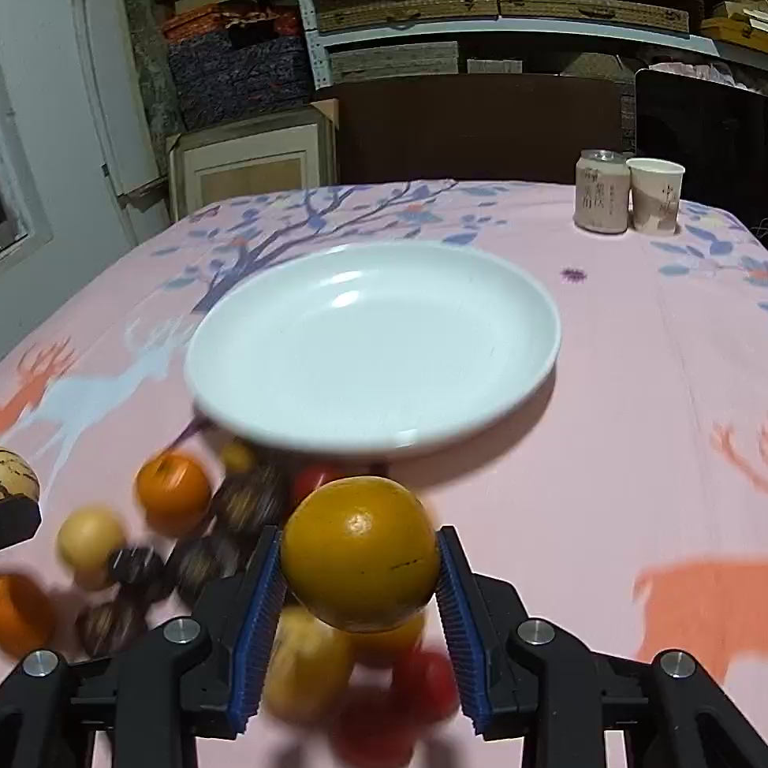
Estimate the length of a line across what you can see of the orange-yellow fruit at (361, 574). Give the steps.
Real size ≈ 3.6 cm
Edge pixels: (349, 477), (368, 628)
Size in pixels = sqrt((368 - 349)^2 + (628 - 477)^2) = 152 px
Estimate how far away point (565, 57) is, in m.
1.009
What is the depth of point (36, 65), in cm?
92.7
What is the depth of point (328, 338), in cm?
36.6
